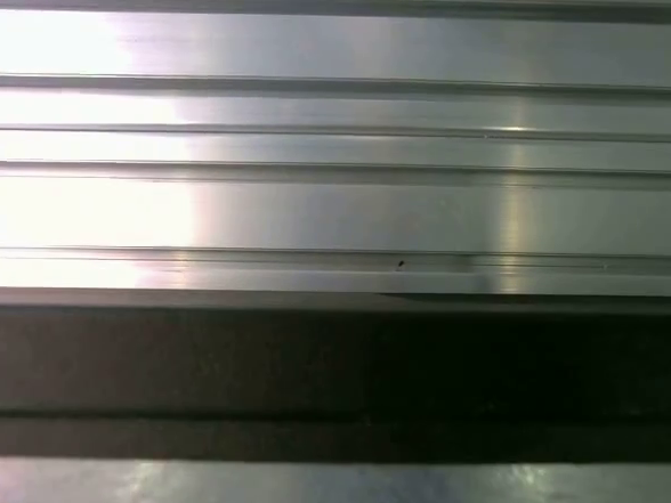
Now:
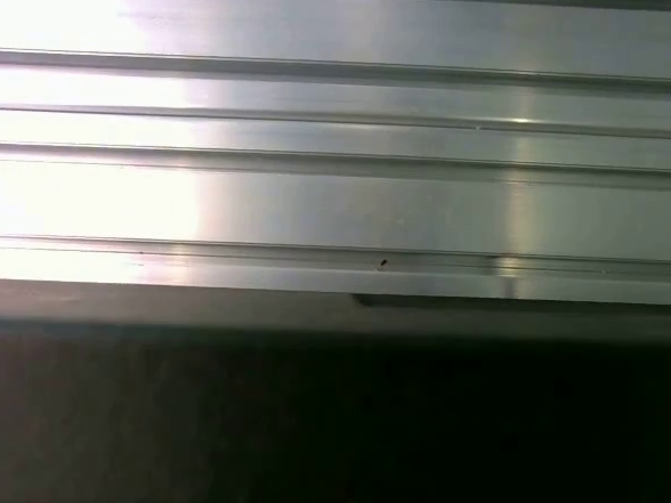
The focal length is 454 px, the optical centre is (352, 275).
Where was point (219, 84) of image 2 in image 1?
[218, 102]
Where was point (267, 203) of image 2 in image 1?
[269, 216]
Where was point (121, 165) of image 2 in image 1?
[122, 182]
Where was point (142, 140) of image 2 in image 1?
[142, 157]
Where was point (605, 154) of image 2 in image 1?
[604, 158]
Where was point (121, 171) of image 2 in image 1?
[122, 188]
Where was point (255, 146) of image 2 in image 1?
[255, 160]
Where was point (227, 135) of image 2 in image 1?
[228, 148]
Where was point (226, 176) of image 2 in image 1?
[227, 190]
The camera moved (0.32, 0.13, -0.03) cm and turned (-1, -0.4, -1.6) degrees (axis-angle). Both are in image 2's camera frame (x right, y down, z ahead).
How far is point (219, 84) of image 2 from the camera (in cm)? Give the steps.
In image 1: (218, 102)
Lens distortion: small
Without the rotation = (218, 102) rotated by (1, 0.4, 1.6) degrees = (226, 90)
Disparity in x = 226 - 219 = 7 px, too small to triangulate
Depth ≈ 19.3 cm
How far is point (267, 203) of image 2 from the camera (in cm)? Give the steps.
In image 1: (269, 216)
Lens distortion: small
Without the rotation = (269, 216) rotated by (1, 0.4, 1.6) degrees = (274, 206)
Disparity in x = 274 - 267 = 7 px, too small to triangulate
Depth ≈ 20.1 cm
